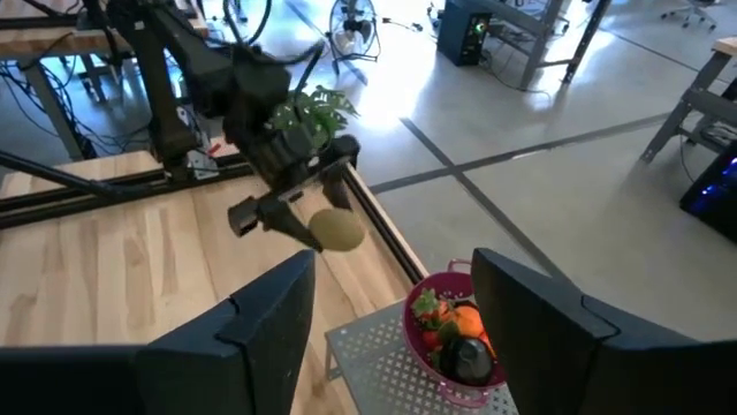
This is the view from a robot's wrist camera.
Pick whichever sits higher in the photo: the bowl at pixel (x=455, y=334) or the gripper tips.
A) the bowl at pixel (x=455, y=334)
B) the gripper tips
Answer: B
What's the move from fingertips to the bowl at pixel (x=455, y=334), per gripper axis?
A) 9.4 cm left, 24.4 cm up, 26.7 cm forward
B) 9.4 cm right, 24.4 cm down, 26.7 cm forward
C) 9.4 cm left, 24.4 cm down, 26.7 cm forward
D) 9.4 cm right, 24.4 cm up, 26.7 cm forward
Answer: B
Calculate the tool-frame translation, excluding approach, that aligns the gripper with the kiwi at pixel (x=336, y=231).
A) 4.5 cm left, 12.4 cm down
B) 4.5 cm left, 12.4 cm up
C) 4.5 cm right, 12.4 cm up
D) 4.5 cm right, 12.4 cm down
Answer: A
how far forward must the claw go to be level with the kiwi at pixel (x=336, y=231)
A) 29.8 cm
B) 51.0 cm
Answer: A
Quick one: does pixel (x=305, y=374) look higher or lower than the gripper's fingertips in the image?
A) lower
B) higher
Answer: A
